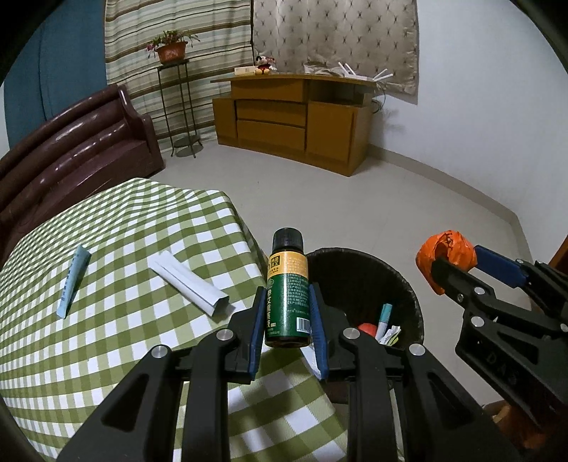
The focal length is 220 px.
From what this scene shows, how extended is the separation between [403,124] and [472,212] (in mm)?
853

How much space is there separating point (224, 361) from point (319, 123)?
1.429 m

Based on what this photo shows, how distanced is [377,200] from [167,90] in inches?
77.85

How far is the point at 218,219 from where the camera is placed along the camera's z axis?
0.212m

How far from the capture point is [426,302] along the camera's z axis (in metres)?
0.743

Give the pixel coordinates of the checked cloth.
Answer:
(107, 348)

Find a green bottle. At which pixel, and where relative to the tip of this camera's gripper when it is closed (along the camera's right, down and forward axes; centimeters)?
(288, 299), offset (0.1, -0.6, -2.7)

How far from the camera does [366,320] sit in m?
0.330

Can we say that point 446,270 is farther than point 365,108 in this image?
No

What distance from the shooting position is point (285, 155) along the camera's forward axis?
156.1cm

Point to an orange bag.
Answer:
[461,251]

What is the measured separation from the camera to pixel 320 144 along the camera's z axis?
1341mm

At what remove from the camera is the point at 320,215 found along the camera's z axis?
1125mm

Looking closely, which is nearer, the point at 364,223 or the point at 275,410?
the point at 275,410

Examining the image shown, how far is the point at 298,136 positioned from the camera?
54.98 inches

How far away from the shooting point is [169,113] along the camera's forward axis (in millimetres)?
1555

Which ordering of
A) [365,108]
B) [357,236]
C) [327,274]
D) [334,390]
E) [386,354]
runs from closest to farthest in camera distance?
1. [386,354]
2. [334,390]
3. [327,274]
4. [357,236]
5. [365,108]

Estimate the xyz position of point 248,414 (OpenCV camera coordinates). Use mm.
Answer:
(-22, 96, 91)

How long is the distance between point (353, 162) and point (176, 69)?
173.1 cm

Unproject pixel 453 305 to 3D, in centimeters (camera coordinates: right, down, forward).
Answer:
(71.4, 28.1, 71.9)
